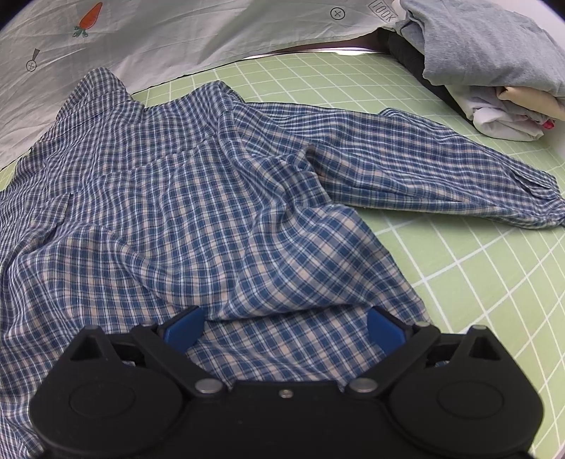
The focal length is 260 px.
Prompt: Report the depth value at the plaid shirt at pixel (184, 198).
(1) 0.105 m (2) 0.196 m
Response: (2) 0.196 m

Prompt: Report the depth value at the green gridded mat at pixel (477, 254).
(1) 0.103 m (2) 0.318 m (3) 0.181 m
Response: (3) 0.181 m

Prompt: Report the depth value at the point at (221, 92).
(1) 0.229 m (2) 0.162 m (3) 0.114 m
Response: (1) 0.229 m

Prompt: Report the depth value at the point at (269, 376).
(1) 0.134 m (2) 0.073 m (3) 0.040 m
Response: (1) 0.134 m

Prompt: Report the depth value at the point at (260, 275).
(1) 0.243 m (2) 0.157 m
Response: (2) 0.157 m

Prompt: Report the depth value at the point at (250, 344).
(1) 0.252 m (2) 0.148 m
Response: (2) 0.148 m

